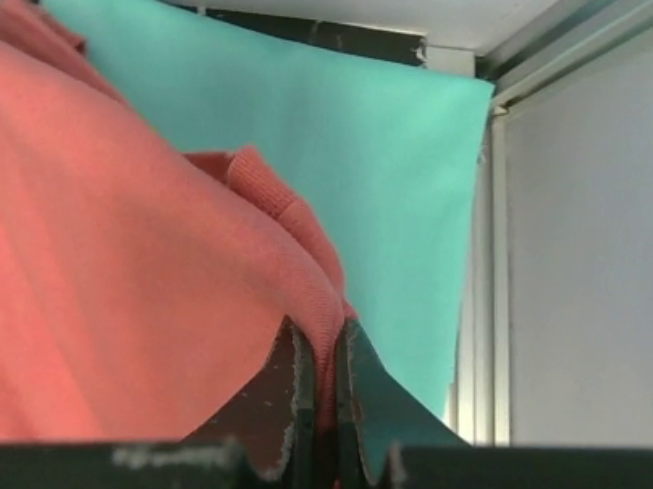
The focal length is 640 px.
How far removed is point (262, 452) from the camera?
74 millimetres

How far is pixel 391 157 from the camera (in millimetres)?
326

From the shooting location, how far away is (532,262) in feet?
1.160

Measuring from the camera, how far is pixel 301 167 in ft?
1.036

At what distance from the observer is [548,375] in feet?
1.094

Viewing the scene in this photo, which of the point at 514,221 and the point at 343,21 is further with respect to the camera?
the point at 514,221

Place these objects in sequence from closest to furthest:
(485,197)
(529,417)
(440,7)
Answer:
(440,7)
(529,417)
(485,197)

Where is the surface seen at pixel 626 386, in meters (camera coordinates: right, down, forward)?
(0.133, 0.063, 0.277)

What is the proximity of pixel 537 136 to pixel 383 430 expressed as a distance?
30.7cm

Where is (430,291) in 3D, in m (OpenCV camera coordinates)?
(0.054, 0.024, 0.327)

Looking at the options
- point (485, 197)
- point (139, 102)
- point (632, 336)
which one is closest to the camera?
point (632, 336)

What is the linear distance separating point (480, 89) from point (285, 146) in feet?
0.366

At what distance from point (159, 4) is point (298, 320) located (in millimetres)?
231

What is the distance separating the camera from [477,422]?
365 millimetres

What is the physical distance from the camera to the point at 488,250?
15.00 inches

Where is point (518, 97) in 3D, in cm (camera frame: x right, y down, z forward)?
(11.2, -8.6, 36.9)

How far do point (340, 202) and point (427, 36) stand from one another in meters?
0.118

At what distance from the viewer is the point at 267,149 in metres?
0.312

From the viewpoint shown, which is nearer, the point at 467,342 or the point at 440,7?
the point at 440,7

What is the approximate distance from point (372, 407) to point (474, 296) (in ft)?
0.970

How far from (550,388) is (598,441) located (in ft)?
0.141

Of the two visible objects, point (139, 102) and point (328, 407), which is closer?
point (328, 407)

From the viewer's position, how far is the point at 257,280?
0.482ft
